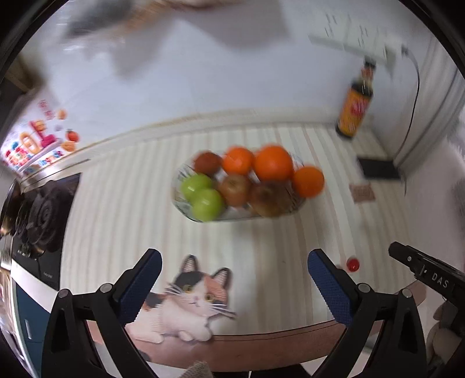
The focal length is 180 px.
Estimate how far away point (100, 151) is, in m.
0.457
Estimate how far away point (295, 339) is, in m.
0.221
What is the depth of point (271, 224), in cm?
32.6
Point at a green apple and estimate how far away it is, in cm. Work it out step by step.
Location: (207, 206)
Edge pixels: (208, 188), (208, 221)
Size in pixels = 221 - 188 = 33 px
True size: about 5.3 cm
Depth = focal length * true size / size in pixels = 180 * 5.3 / 33 = 28.9 cm
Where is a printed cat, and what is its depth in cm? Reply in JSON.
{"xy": [197, 295], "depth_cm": 27.3}
